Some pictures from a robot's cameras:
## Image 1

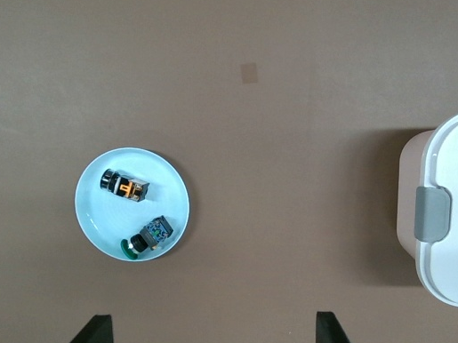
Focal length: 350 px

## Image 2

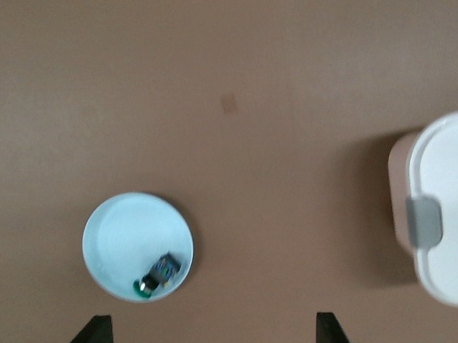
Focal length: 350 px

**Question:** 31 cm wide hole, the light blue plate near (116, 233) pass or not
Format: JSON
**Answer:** {"estimate": true}

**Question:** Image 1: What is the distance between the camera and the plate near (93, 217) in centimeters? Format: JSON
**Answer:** {"estimate_cm": 56.9}

